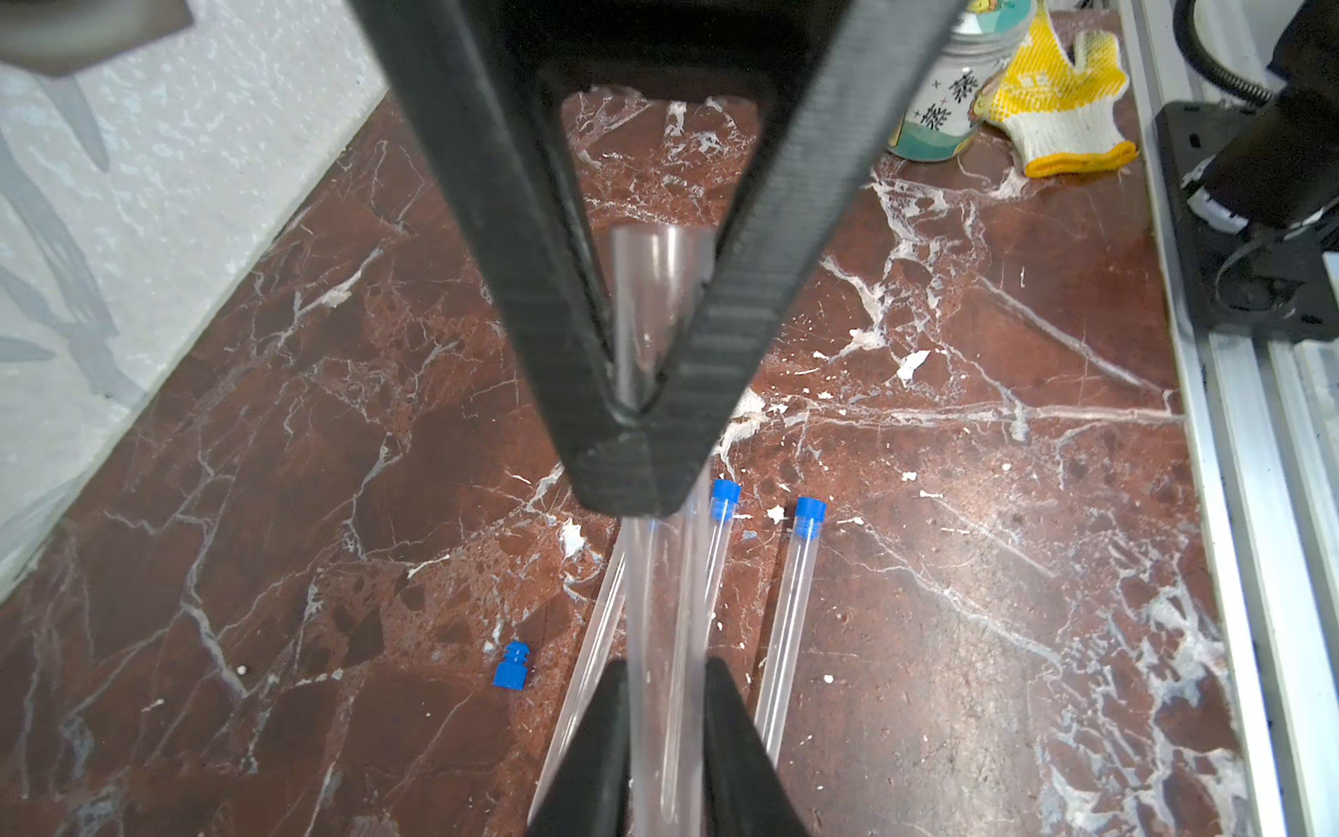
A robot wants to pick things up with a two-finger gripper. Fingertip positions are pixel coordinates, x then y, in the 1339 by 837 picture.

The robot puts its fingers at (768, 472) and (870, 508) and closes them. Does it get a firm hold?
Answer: No

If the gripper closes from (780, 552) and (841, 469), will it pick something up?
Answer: No

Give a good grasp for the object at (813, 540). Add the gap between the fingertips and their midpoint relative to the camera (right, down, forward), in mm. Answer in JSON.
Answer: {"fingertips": [[757, 493], [864, 548]], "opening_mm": 64, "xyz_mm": [81, 57, 272]}

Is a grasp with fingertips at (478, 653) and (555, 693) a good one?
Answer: Yes

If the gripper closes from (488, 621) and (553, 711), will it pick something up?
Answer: Yes

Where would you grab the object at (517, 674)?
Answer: [[490, 654], [549, 674]]

